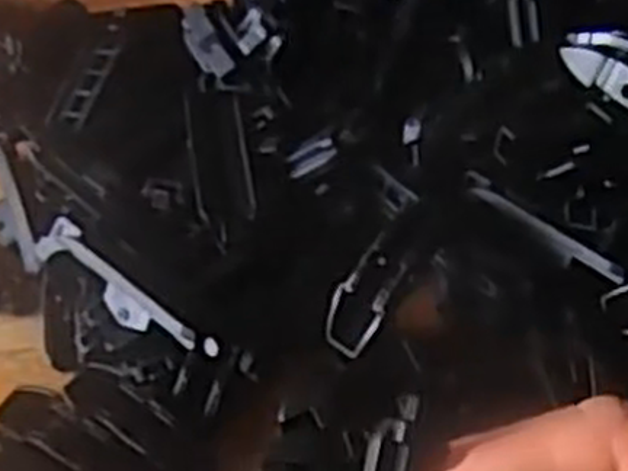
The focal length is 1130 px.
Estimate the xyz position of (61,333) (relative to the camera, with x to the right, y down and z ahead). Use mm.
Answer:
(-81, 32, 376)

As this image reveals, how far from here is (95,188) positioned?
0.388 m

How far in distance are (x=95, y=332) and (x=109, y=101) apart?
0.096 metres

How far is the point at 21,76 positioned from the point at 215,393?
166 mm

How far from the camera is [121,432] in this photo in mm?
349

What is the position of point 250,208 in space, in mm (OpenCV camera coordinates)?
(-20, -8, 367)

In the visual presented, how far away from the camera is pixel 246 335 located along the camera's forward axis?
364 millimetres

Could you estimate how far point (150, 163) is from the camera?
0.393 metres

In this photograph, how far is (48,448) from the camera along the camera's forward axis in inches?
13.73

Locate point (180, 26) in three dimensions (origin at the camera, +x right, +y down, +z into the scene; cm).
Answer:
(-4.9, -7.8, 43.8)

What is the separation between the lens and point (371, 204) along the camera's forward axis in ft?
1.245

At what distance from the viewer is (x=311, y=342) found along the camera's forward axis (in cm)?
36.1

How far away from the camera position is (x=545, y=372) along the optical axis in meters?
0.349

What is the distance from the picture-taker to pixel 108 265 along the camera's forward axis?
369 mm
